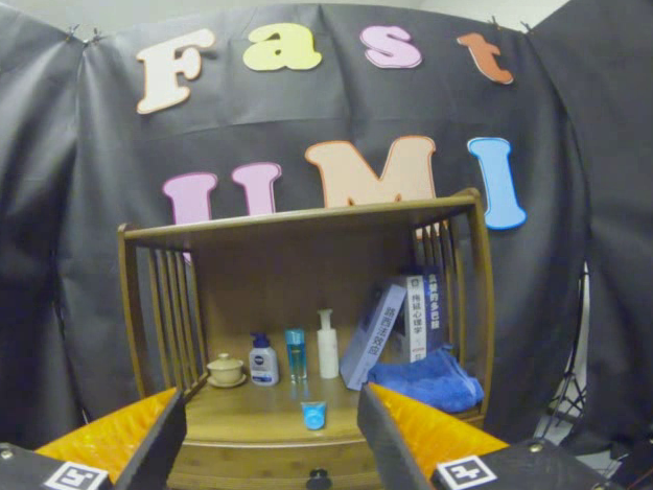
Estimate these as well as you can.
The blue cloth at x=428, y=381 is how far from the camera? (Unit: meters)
0.519 meters
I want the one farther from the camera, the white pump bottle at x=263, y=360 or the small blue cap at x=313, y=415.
The white pump bottle
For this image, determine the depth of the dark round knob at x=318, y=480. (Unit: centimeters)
41.6 centimeters
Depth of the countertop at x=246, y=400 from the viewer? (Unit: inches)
23.8 inches
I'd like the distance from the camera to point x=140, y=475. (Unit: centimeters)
6.7 centimeters
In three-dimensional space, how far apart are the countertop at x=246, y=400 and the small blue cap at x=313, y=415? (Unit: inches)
7.7 inches
